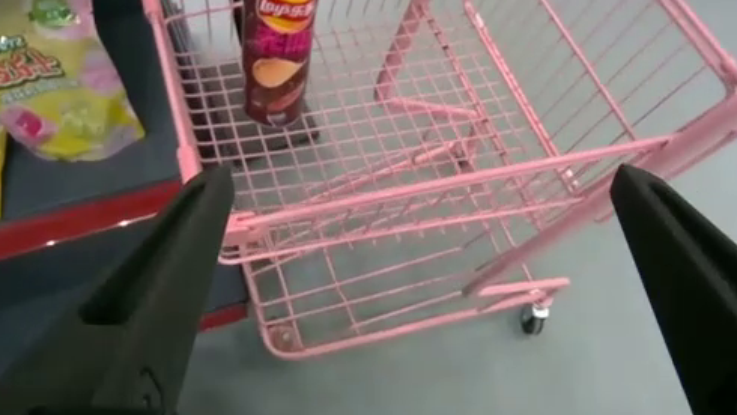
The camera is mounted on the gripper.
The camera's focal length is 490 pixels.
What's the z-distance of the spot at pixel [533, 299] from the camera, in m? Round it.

I'd estimate 1.01 metres.

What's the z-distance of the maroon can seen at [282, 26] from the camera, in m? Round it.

Roughly 0.41 metres from the viewpoint.

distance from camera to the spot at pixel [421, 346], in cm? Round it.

Maybe 103 centimetres.

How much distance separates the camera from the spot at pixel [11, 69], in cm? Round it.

That's 50 centimetres.

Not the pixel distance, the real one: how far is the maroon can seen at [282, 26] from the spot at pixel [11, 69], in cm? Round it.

Close to 30 centimetres.

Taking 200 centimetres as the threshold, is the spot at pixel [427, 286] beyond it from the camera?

no

